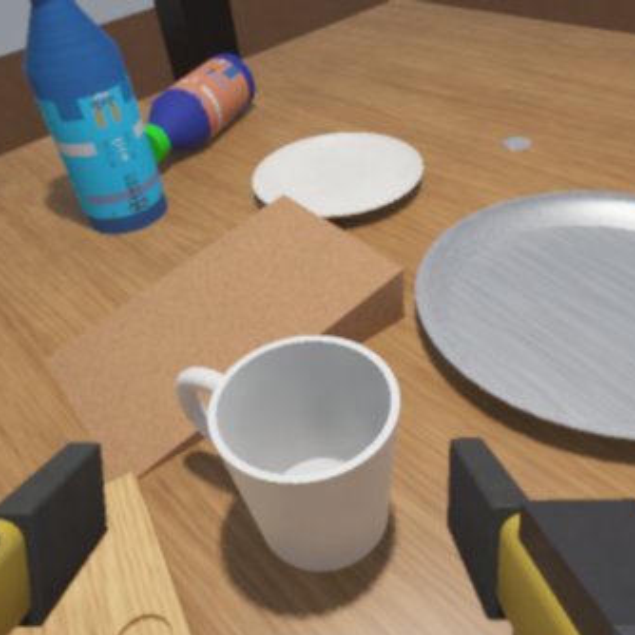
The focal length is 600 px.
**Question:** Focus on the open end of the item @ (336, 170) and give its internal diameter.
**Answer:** Around 5 inches

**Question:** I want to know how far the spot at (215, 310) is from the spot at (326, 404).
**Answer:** Around 5 inches

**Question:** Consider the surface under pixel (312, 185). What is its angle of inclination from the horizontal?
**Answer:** Around 0 deg

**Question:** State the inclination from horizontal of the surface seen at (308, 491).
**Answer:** Around 86 deg

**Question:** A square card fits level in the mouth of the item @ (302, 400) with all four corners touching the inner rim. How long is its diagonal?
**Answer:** Around 3 inches

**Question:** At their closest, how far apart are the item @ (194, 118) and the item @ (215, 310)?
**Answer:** Around 6 inches

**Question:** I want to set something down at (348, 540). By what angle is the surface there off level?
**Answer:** Around 85 deg

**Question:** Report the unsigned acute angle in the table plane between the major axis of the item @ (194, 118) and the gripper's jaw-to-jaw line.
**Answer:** Around 66 deg

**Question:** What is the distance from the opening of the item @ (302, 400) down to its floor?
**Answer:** Around 3 inches

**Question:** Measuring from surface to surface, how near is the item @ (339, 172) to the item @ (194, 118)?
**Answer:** Around 3 inches

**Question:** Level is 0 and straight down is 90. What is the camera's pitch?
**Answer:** Around 40 deg

